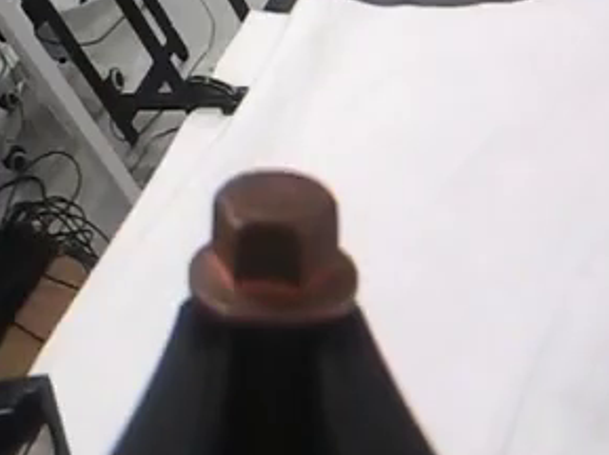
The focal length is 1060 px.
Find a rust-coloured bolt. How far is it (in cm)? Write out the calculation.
Position in the image: (274, 266)
Endpoints: (272, 171), (272, 321)
Span in the image = 321 - 171 = 150 px
Real span ≈ 1.6 cm
Distance from the camera = focal length · real span / span in the image = 1060 · 1.6 / 150 = 11.3 cm
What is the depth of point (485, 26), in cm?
63.6
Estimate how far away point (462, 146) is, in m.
0.57
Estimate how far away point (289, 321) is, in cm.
10.8
